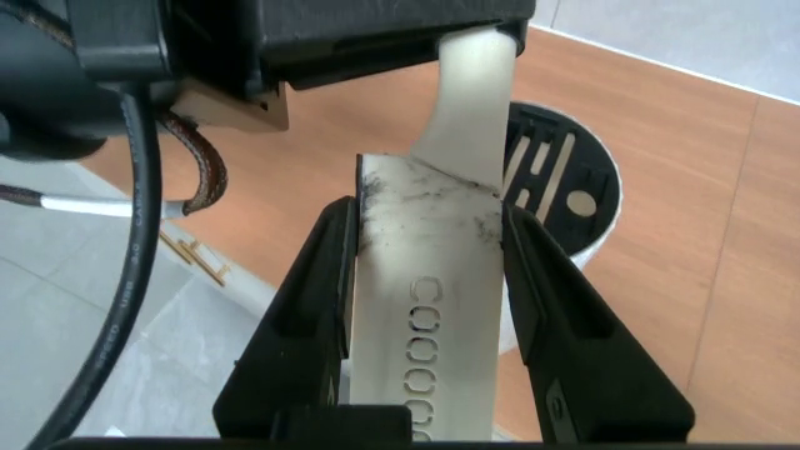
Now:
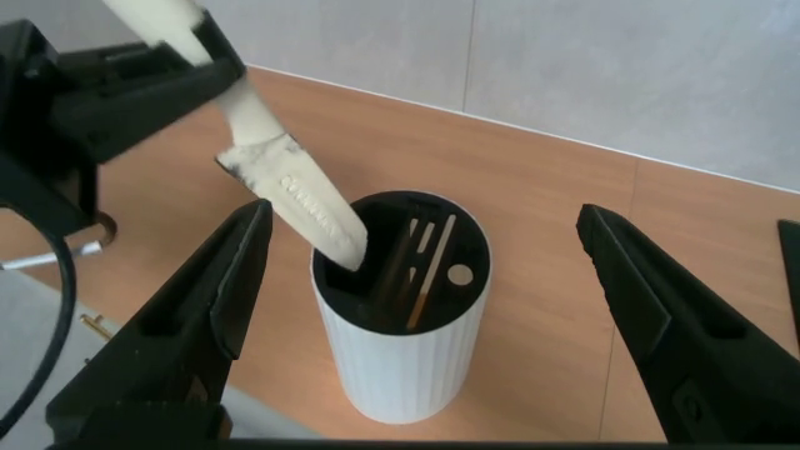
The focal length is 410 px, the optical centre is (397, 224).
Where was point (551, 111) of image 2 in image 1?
[663, 32]
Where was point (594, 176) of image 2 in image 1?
[702, 113]
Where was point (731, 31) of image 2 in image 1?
out of view
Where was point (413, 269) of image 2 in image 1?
[525, 192]
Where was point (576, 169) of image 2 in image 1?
[681, 103]
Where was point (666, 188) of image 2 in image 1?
[792, 132]
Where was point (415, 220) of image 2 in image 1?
[526, 138]
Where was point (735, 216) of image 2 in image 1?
out of view
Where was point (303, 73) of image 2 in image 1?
out of view
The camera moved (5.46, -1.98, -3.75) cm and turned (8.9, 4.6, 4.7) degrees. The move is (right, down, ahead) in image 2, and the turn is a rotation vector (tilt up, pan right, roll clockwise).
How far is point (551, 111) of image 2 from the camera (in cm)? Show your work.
Same point in image 1: (663, 32)
Lens distortion: small
Without the rotation = (663, 32) rotated by (-8.9, -4.6, -4.7) degrees = (593, 94)
Disparity in x = 593 - 551 = 42 px
Pixels from centre = 593 - 397 = 196 px
Depth = (focal length * move right - pixels from centre * move ahead) / disparity = (410 * 5.46 - 196 * (-3.75)) / 42 = (2238.6 - (-735)) / 42 = 2973.6 / 42 = 70.8 cm
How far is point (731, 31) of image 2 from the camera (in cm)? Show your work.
Same point in image 1: out of view, so can't triangulate
Depth by eye: about 51.7 cm
